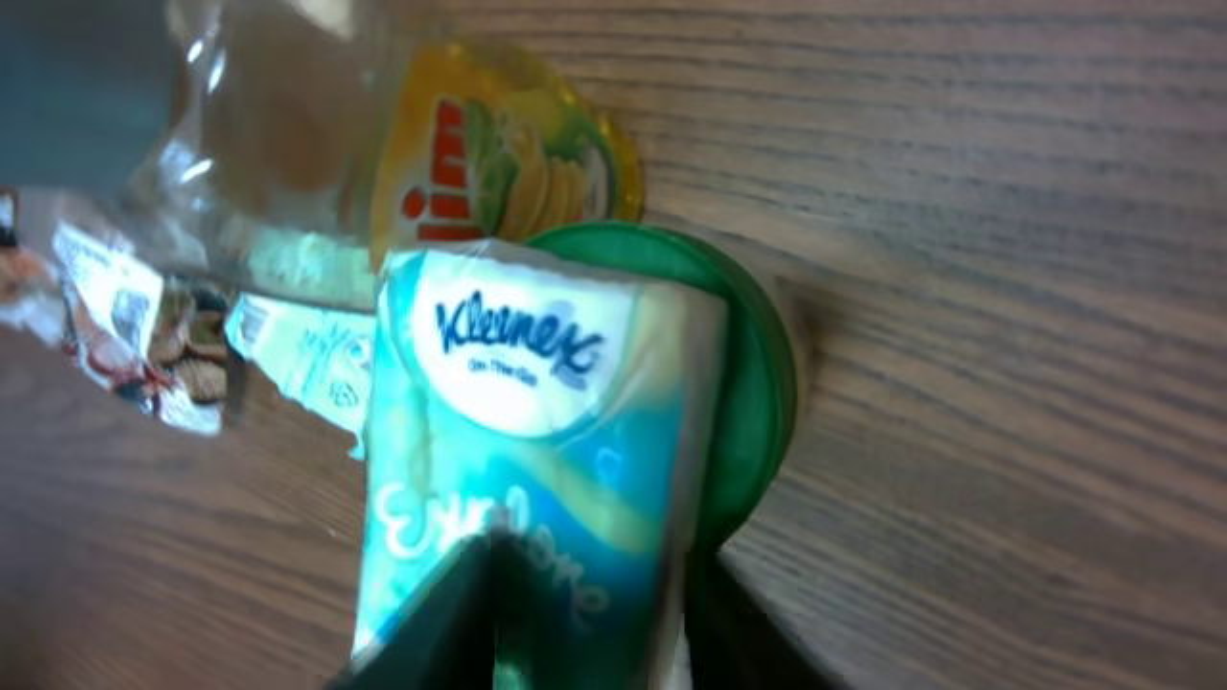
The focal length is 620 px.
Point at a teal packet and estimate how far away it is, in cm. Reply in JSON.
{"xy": [547, 363], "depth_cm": 8.4}
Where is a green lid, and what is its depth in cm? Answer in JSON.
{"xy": [627, 248], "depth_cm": 10.7}
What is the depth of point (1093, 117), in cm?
15.1
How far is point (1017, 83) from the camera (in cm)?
15.6
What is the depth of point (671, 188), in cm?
19.1
